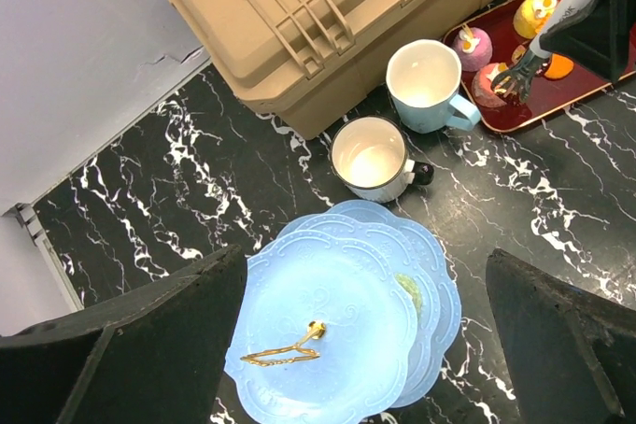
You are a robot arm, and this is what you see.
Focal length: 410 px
The approach-axis offset between the TCP and the white mug at 376,171 is 0.235 m.
Measured sideways from the fingers, the position of the white mug at 376,171 is 0.009 m to the right.
